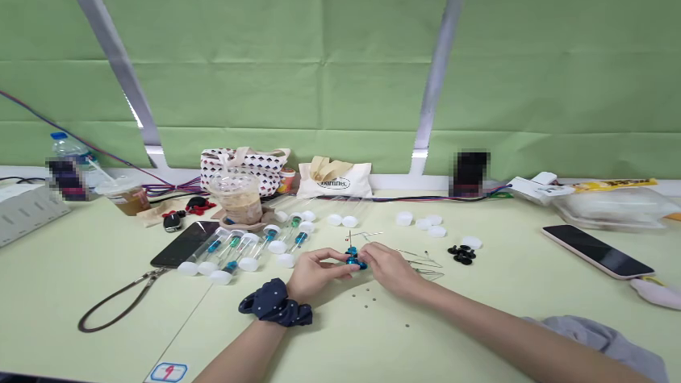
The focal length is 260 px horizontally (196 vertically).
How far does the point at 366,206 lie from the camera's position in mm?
659

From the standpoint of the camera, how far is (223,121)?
683 mm

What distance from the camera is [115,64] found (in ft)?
2.095

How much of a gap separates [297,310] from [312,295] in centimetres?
4.7

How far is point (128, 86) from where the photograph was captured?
669 millimetres

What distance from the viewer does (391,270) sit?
368 mm

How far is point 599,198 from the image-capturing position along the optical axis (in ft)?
1.898

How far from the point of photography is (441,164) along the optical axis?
0.700 m

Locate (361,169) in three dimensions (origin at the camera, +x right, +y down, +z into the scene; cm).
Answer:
(5.7, -7.8, 69.6)

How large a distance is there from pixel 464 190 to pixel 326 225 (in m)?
0.416

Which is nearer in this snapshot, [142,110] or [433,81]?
[433,81]

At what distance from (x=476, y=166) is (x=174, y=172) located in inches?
33.92

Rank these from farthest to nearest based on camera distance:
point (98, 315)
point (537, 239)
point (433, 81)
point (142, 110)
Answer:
point (142, 110), point (433, 81), point (537, 239), point (98, 315)

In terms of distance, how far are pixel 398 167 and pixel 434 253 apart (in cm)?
32.3

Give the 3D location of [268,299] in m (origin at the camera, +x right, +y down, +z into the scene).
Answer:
(-0.094, 0.187, 0.325)

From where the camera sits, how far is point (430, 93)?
0.647 meters

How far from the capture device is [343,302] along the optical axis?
0.394 metres

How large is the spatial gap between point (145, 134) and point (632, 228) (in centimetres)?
126.0

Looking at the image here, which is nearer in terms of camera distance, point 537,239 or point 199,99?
point 537,239

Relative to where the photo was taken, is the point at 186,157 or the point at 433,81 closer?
the point at 433,81

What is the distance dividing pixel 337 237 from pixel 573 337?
0.393m

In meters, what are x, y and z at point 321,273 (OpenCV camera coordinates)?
(-0.030, 0.165, 0.381)

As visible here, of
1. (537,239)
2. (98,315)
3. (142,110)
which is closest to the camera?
(98,315)
